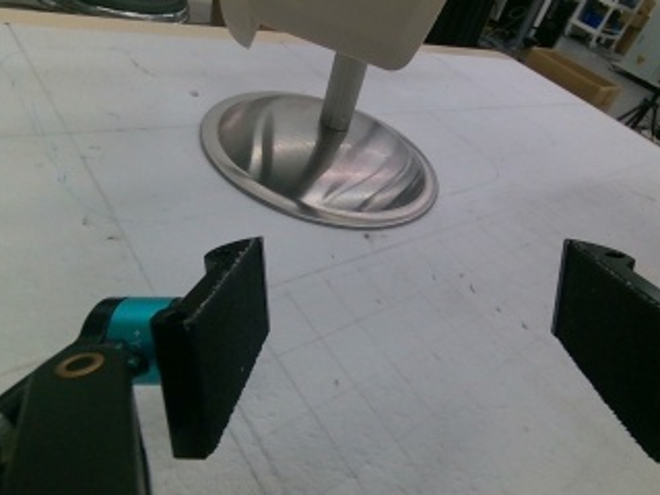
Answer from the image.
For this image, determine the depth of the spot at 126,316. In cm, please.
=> The spot at 126,316 sits about 7.7 centimetres away.
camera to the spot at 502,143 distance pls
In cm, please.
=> Maybe 39.1 centimetres.
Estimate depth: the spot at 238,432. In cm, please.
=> Depth: 14.3 centimetres.
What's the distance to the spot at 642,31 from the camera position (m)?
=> 3.070 metres.
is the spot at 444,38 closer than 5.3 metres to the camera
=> yes
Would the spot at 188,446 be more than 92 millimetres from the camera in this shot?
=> no
